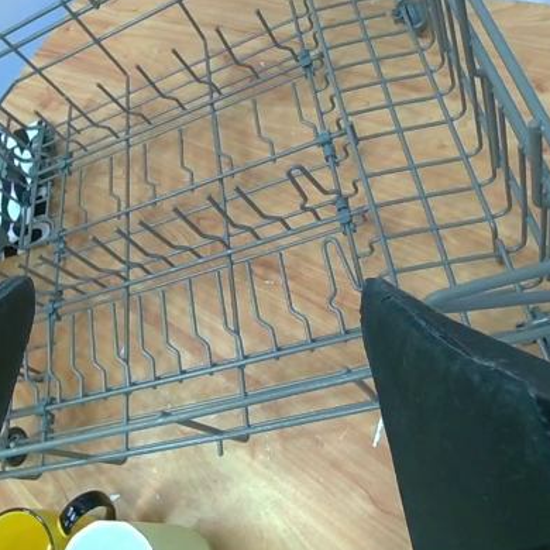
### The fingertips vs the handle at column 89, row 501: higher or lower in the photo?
higher

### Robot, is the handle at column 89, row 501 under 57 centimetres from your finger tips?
yes

